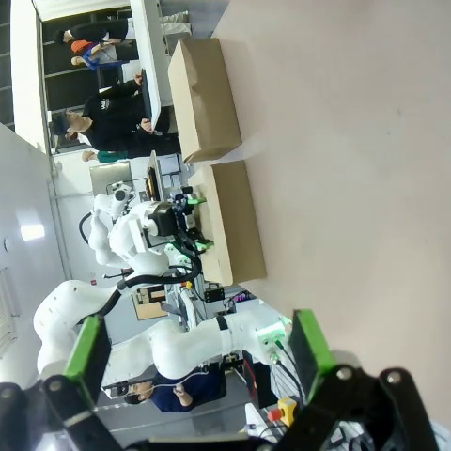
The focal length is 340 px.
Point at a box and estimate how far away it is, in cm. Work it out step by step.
Pixel: (227, 221)
Endpoints: (217, 165), (236, 283)
Apparent size = sqrt((236 - 217)**2 + (283 - 165)**2) = 120 px
Real size ~ 23.3 cm
Distance = focal length * real size / apparent size = 340 * 23.3 / 120 = 66.0 cm
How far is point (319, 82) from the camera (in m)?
0.350
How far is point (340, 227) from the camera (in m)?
0.378
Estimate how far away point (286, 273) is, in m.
0.561
